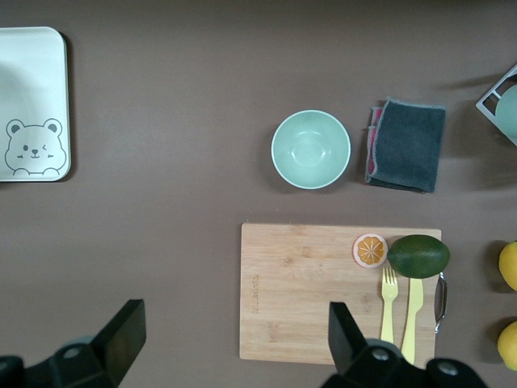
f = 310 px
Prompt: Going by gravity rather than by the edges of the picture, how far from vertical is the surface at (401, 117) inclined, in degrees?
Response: 82

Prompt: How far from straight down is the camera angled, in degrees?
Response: 5

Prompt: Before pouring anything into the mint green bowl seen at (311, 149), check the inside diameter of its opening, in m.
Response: 0.111

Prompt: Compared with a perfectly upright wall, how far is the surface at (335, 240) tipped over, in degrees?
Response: 88

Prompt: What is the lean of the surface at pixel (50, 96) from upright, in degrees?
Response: 89

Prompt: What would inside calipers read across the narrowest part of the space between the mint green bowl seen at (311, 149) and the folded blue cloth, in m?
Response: 0.035

